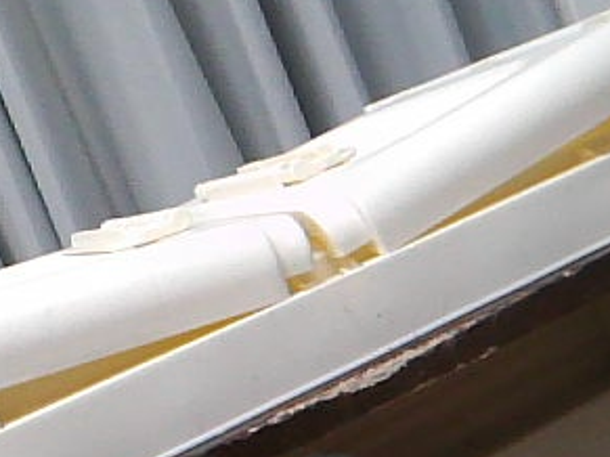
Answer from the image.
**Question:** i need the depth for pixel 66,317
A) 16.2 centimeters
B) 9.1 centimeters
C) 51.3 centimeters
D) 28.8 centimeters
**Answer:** D

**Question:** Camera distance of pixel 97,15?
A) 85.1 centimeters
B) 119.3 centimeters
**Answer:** A

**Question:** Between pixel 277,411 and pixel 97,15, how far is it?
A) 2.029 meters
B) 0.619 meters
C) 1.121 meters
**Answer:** B

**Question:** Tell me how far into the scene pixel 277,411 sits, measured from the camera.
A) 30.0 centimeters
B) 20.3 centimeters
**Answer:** A

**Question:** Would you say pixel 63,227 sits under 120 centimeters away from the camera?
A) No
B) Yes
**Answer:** B

